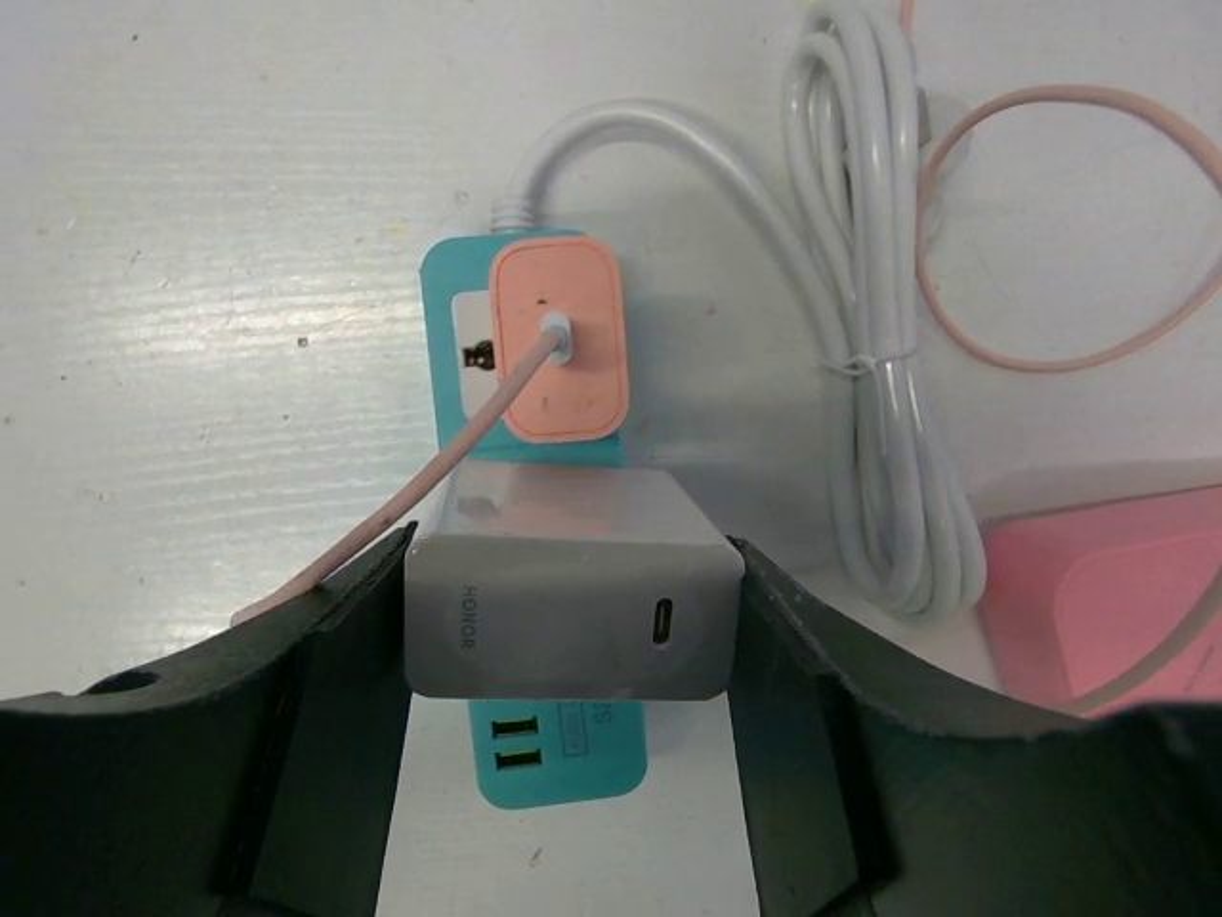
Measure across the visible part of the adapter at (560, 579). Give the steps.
Actual span ≈ 5.2 cm
Edges: (405, 579), (739, 579)
Apparent span = 739 - 405 = 334 px
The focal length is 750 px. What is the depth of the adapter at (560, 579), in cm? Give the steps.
Depth = focal length * actual span / apparent span = 750 * 5.2 / 334 = 11.7 cm
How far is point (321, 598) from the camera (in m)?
0.105
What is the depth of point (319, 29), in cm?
21.3
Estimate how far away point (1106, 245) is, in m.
0.240
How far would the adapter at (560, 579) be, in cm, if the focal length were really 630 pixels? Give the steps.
Depth = focal length * actual span / apparent span = 630 * 5.2 / 334 = 9.8 cm
